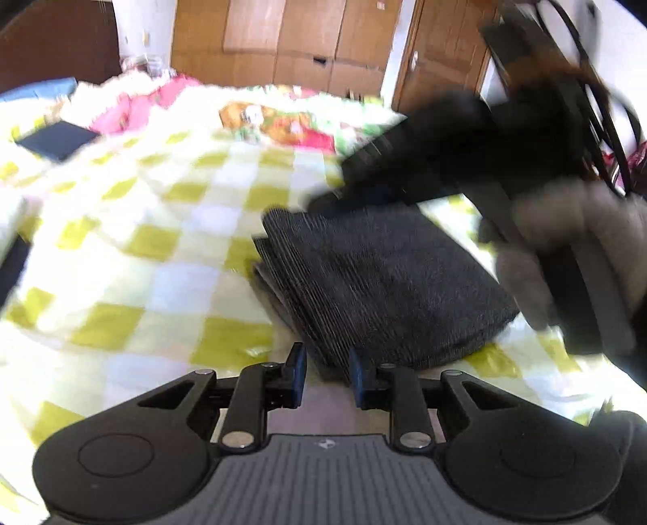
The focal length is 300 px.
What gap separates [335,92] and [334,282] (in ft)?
7.322

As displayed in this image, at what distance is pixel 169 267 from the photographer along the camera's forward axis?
0.257 metres

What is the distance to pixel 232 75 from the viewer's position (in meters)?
1.791

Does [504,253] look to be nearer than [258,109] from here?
Yes

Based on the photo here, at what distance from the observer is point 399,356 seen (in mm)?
191

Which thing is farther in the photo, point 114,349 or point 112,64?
point 112,64

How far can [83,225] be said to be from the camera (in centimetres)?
27.6

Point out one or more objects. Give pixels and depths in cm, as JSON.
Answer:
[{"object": "bedspread", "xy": [134, 225], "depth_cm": 29.3}]

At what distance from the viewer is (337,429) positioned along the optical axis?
0.166m

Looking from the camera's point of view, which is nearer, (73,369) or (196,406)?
(196,406)

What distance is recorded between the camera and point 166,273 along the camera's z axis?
0.250m

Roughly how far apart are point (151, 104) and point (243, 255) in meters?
0.711

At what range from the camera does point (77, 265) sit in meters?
0.235

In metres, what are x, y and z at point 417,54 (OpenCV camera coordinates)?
(0.842, -2.069, 2.117)

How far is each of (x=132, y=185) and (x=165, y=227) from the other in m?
0.137

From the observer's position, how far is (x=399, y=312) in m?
0.216

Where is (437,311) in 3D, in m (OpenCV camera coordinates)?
(0.087, 0.024, 0.222)

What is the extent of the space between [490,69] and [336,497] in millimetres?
3437
